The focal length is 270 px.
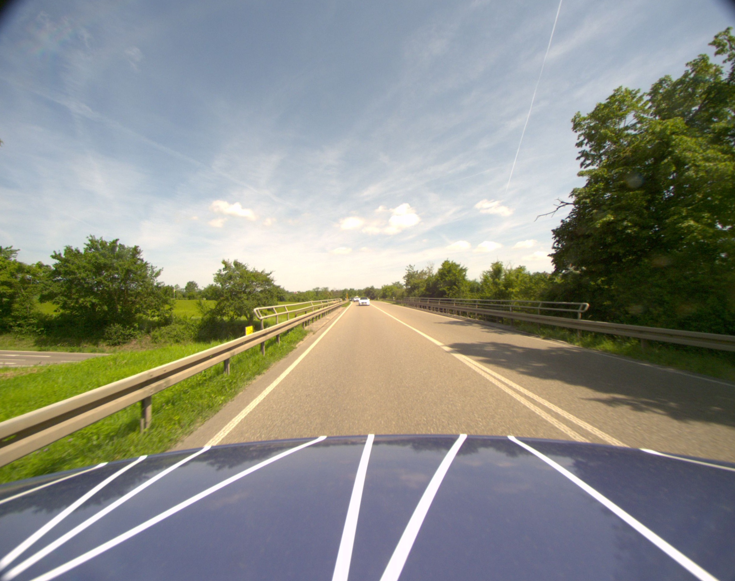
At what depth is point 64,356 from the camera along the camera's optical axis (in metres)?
27.2

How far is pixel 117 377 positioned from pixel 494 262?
3686 centimetres

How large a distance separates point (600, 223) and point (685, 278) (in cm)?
303

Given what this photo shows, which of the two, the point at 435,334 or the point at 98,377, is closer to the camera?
the point at 98,377

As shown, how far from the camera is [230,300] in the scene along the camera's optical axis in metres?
29.4

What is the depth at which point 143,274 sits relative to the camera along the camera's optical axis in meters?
32.8

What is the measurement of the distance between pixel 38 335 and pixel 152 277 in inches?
503

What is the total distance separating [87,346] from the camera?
3064 centimetres

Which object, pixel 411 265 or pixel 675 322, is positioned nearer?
pixel 675 322

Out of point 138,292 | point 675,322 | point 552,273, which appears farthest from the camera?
point 138,292

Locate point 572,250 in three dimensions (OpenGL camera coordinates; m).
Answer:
(8.73, 1.68, -11.50)

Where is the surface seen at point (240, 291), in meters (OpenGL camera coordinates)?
(-13.45, -0.15, -29.33)

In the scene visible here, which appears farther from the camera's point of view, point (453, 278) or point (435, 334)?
point (453, 278)

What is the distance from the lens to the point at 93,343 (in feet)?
101

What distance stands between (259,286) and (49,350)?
71.5 ft

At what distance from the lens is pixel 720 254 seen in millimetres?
6877

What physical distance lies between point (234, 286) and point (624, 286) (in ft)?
102

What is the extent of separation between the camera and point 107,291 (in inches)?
1162

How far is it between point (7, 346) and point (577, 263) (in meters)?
51.0

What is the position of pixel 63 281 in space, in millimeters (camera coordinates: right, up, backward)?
(-33652, 906, -30800)

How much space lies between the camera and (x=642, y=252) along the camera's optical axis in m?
9.65

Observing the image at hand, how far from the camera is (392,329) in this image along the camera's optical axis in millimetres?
13242

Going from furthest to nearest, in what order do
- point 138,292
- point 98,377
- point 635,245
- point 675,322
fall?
point 138,292 > point 635,245 > point 675,322 > point 98,377
